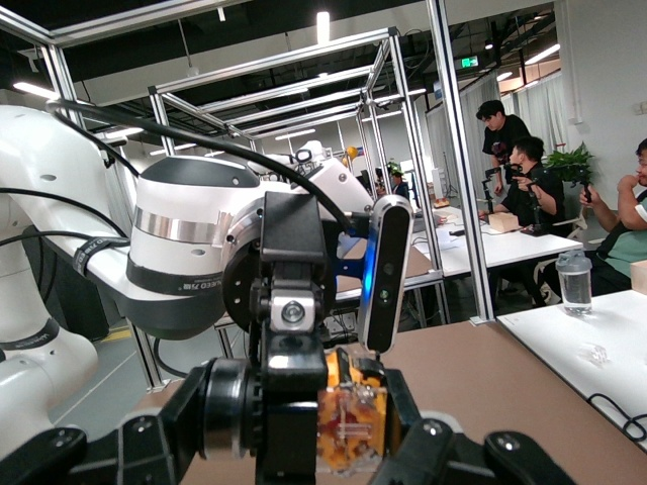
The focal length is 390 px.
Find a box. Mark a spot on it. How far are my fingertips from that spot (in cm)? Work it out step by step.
Where the fingertips would meet: at (300, 386), depth ≈ 16.4 cm
Box: at (503, 221), depth ≈ 256.0 cm
Forward = object depth - fingertip depth = 256.0 - 16.4 = 239.6 cm
Right of the fingertips ≈ 118.0 cm
Down from the fingertips ≈ -20.6 cm
Distance = sqrt(forward^2 + right^2 + down^2) = sqrt(239.6^2 + 118.0^2 + (-20.6)^2) = 267.9 cm
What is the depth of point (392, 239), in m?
0.190
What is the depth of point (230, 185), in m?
0.293
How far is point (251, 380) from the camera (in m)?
0.135
